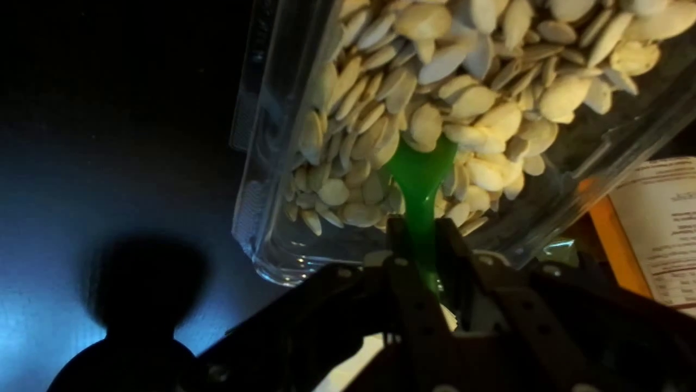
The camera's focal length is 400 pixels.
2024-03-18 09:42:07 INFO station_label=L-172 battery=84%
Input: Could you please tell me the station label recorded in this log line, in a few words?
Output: L-172
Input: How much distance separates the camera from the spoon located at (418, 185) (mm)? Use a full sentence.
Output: From the viewpoint of this photo, the spoon located at (418, 185) is 153 mm away.
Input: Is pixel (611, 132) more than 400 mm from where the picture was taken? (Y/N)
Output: N
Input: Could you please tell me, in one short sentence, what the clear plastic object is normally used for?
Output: It is normally used for holding or storing food and other small items.
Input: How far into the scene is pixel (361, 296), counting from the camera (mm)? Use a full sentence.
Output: From the look of it, pixel (361, 296) is 119 mm from the camera.
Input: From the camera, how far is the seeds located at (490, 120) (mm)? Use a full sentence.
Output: The estimated depth of the seeds located at (490, 120) from the camera is 147 mm.
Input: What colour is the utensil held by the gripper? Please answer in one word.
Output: Green
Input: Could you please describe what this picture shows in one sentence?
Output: A dark gripper holds a green utensil in a clear plastic container of pale seeds, on a dark surface.
